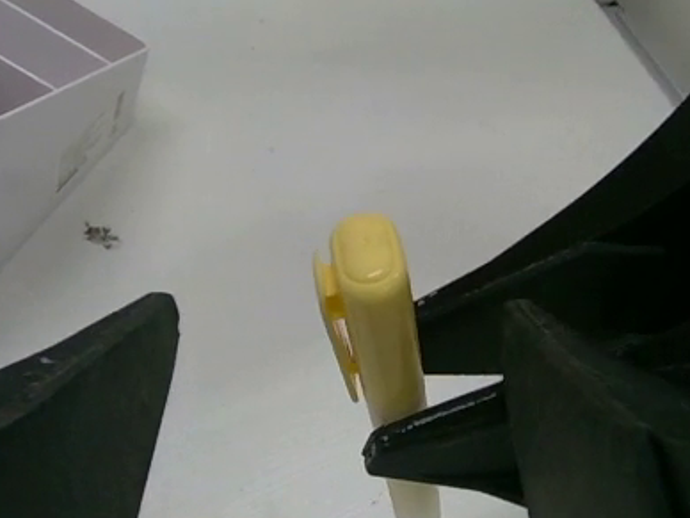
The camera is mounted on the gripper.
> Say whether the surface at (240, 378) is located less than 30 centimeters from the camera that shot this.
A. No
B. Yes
A. No
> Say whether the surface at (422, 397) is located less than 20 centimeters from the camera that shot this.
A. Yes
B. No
A. Yes
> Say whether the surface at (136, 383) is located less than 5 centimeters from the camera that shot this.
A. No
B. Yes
A. No
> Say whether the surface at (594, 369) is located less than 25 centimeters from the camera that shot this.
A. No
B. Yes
B. Yes
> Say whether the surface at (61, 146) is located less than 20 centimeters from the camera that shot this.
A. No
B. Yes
A. No
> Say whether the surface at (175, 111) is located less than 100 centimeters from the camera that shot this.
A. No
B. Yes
B. Yes
